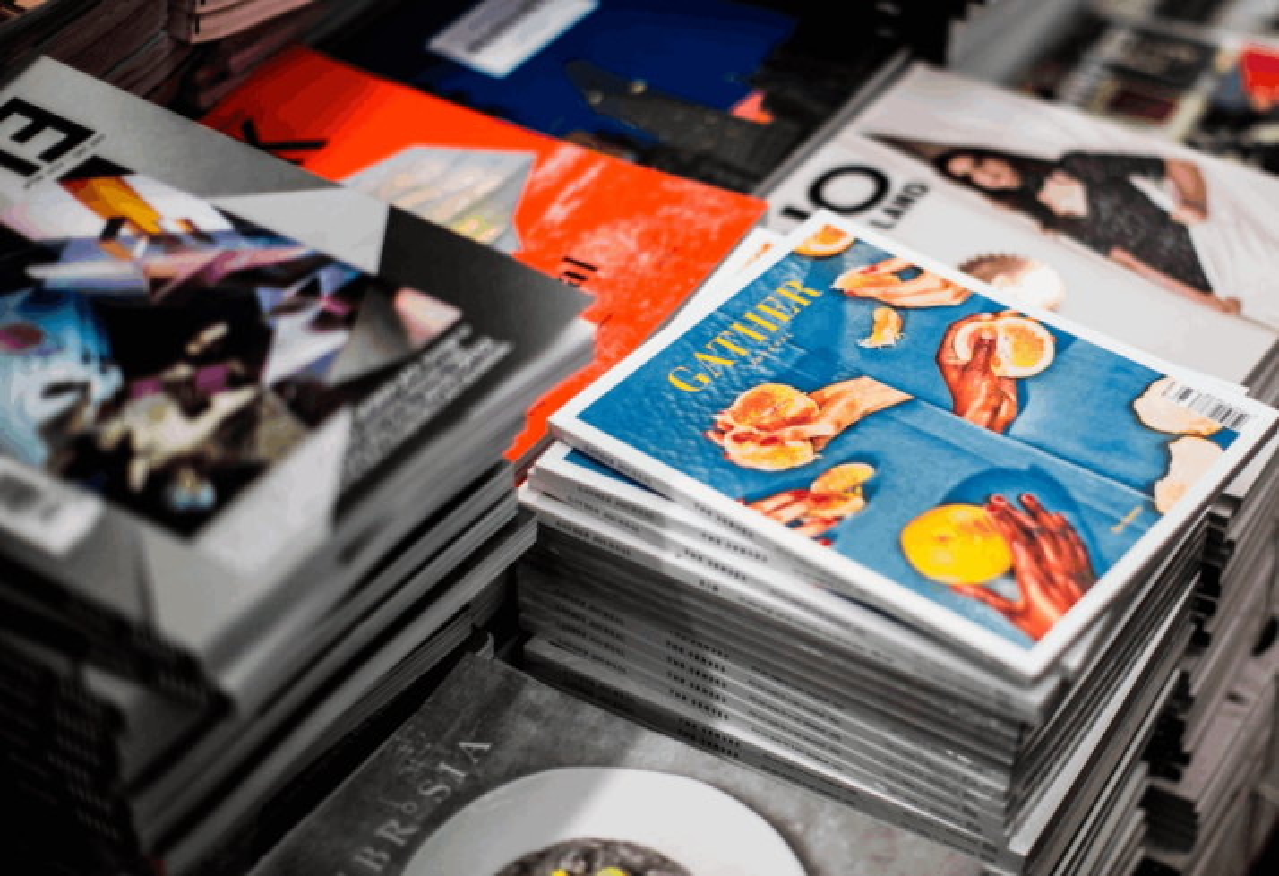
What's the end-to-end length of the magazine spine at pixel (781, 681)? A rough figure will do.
about 22 cm

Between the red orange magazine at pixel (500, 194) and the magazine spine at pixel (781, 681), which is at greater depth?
the red orange magazine

